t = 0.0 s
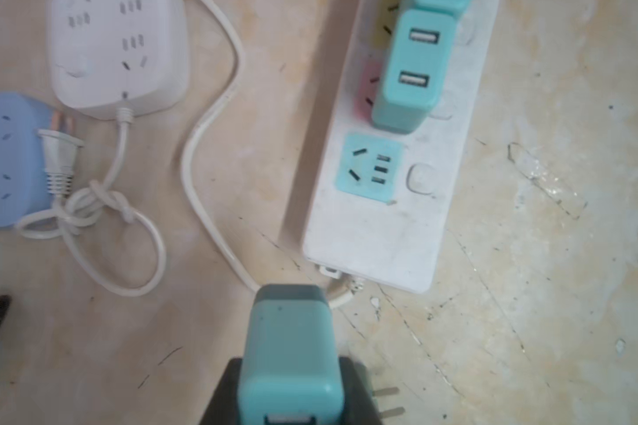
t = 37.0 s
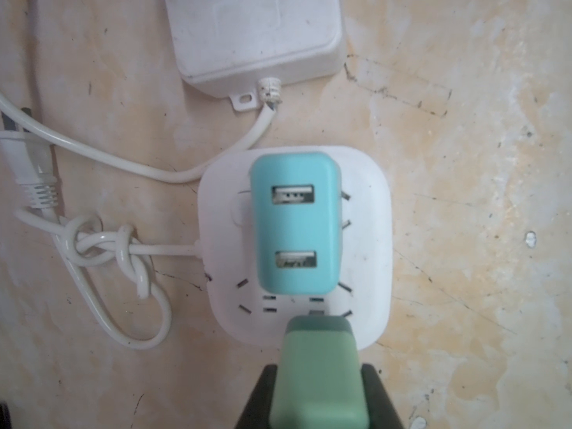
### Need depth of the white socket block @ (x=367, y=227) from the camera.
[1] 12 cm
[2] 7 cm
1

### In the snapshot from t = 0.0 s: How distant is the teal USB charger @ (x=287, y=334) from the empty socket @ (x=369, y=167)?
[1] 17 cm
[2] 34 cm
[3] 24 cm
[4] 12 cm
4

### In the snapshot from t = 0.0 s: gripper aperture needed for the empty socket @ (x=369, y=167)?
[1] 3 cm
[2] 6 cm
1

